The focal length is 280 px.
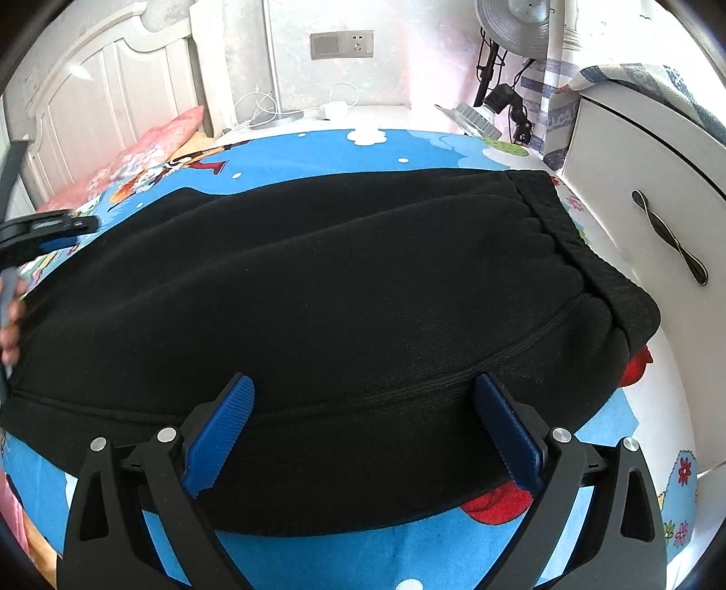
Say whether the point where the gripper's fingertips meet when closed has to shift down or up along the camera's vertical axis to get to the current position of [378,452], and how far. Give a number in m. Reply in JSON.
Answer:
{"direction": "down", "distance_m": 0.023}

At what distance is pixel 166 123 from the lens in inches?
22.56

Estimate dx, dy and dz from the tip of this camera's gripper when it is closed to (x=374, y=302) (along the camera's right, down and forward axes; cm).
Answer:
(0.4, -3.6, 0.3)

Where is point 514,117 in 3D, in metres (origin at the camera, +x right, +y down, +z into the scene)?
(0.317, -0.385, 0.430)

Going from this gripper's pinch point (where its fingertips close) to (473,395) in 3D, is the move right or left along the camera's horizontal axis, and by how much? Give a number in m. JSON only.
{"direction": "right", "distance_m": 0.046}

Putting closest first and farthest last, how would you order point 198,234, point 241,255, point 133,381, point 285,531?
1. point 285,531
2. point 133,381
3. point 241,255
4. point 198,234

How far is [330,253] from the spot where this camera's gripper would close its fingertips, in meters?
0.068

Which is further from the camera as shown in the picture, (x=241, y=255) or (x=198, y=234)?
(x=198, y=234)

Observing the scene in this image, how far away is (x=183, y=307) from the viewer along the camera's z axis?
0.133m

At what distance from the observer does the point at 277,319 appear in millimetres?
129

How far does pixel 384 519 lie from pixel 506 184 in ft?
0.748

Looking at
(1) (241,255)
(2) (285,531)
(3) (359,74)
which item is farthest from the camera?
(3) (359,74)

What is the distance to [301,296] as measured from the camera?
135mm

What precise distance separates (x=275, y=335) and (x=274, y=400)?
0.030 meters

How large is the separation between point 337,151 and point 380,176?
0.533ft

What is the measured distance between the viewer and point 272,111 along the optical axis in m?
0.628

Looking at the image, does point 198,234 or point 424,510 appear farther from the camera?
point 198,234

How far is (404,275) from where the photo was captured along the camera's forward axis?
5.52 inches

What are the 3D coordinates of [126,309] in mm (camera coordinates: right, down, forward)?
(-156, 6, 134)

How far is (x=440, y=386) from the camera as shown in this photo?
0.362 feet

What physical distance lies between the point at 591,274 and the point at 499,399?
0.115 metres

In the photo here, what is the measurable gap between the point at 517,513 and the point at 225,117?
0.989 meters

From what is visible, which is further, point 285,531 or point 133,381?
point 133,381

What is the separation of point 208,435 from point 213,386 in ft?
0.150

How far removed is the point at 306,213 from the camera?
187mm

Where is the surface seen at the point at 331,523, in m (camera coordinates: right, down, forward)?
(-0.013, 0.087, 0.083)

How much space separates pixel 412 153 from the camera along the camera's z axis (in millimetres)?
319
